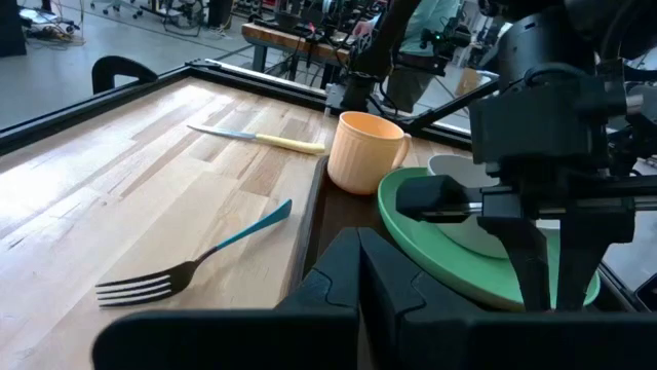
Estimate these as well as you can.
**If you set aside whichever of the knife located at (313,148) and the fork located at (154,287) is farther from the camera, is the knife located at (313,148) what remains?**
no

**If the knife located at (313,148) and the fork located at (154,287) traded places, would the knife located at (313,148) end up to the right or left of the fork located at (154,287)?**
left

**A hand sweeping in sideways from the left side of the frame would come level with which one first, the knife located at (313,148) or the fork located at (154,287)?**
the fork

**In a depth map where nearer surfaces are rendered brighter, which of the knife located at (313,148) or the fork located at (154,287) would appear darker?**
the knife

